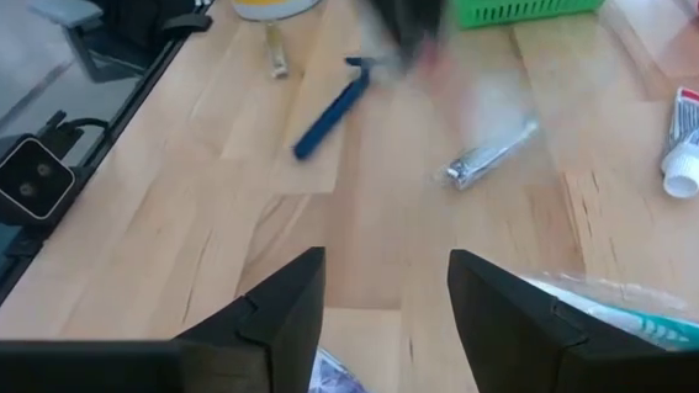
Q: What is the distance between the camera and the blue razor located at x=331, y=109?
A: 0.314 metres.
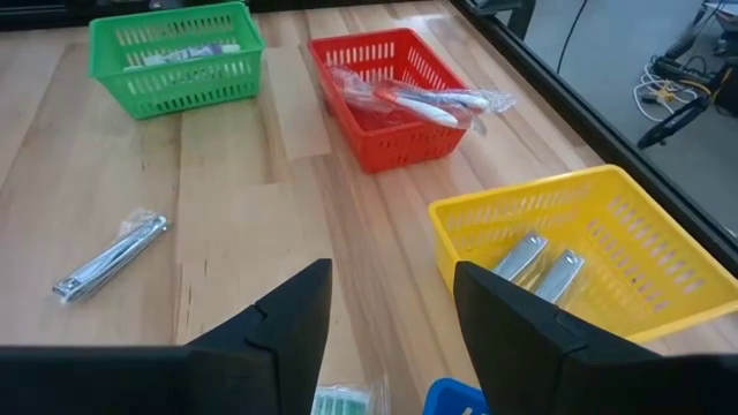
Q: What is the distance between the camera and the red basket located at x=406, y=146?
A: 0.312 metres.
